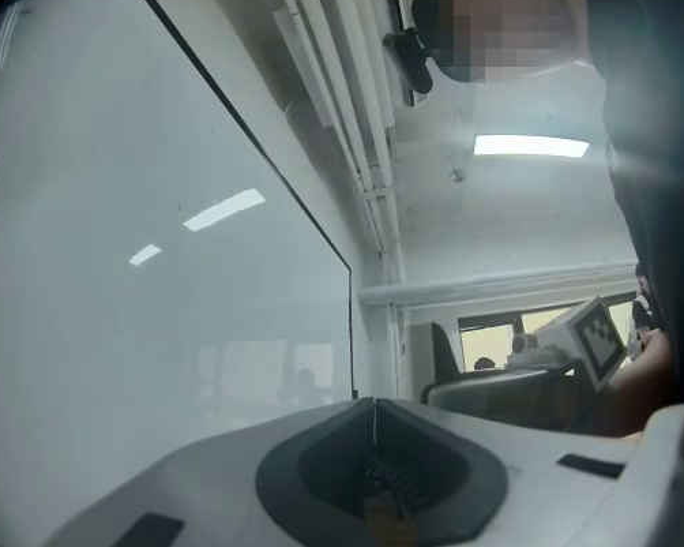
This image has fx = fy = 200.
| point (450,313) vs point (402,131) farther | point (450,313) |
| distance from camera to point (241,268) | 0.38 meters |
| Euclidean distance point (218,231) to point (450,313) | 2.68 meters |
| farther from lens, point (218,231) or point (386,124) | point (386,124) |
